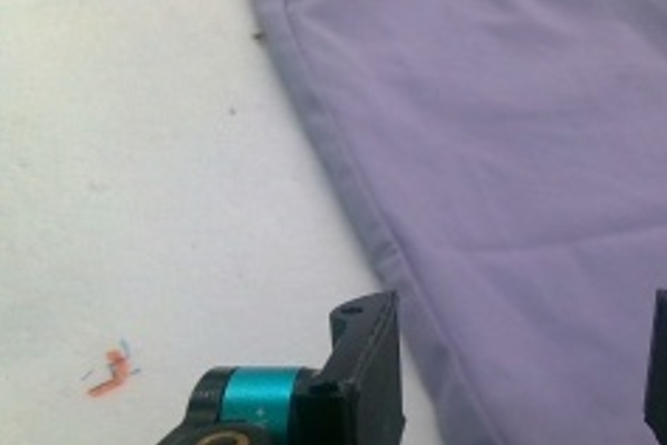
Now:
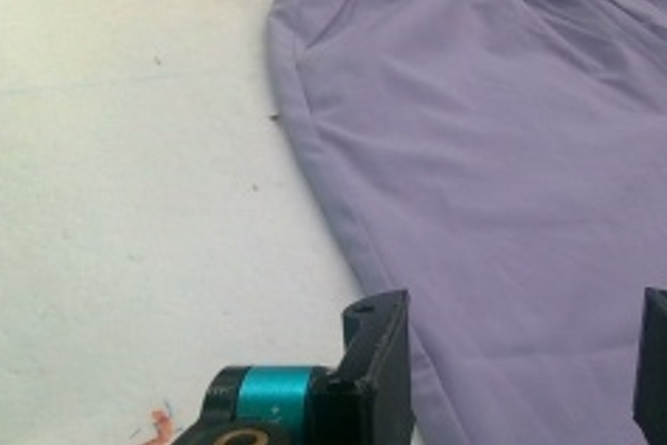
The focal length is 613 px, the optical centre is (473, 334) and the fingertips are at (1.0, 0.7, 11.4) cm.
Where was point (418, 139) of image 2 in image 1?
[408, 41]
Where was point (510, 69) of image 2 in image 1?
out of view
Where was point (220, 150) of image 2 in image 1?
[197, 71]
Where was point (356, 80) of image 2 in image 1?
out of view
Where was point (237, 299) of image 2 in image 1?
[207, 232]
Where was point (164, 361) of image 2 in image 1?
[123, 298]
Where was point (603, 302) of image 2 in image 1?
[591, 192]
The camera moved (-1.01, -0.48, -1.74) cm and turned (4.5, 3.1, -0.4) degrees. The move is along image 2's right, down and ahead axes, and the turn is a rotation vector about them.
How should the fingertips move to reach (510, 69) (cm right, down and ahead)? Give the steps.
In image 1: out of view, so can't triangulate
Estimated depth ≈ 30.0 cm
Right of the camera = (x - centre x) * depth / focal length = (510 - 473) * 30.0 / 613 = 1.8 cm
Down from the camera = (y - centre y) * depth / focal length = (69 - 334) * 30.0 / 613 = -13.0 cm
From the fingertips = (right, down, depth) - fingertips = (1.8, -13.0, 30.0) - (1.0, 0.7, 11.4) = (0.8, -13.7, 18.6) cm
Between the fingers? no
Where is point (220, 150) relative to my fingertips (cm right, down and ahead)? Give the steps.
In image 1: (197, 71)
Lens distortion: small
Without the rotation = (197, 71) rotated by (-4.5, -3.1, 0.4) degrees = (167, 118)
Shift in x = 167 - 220 = -53 px
Pixels from centre = 167 - 473 = -306 px
Depth = (focal length * move right - pixels from centre * move ahead) / shift = (613 * (-1.01) - (-306) * (-1.74)) / (-53) = (-619.13 - 532.44) / (-53) = -1151.57 / (-53) = 21.7 cm
Right of the camera = (x - centre x) * depth / focal length = (220 - 473) * 21.7 / 613 = -9.0 cm
Down from the camera = (y - centre y) * depth / focal length = (150 - 334) * 21.7 / 613 = -6.5 cm
From the fingertips = (right, down, depth) - fingertips = (-9.0, -6.5, 21.7) - (1.0, 0.7, 11.4) = (-10.0, -7.2, 10.3) cm
Between the fingers? no
